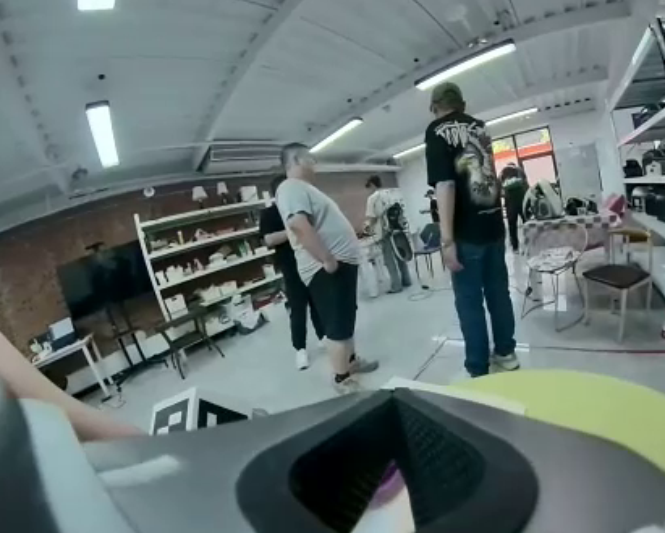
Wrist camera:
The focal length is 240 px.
| viewer distance to the point at x=279, y=59 | 2.1 metres |
| viewer distance to the point at x=571, y=107 | 3.2 metres |
| viewer distance to the point at x=198, y=174 | 4.0 metres |
| viewer distance to the point at x=206, y=200 | 3.8 metres |
| viewer distance to the point at x=560, y=128 | 3.5 metres |
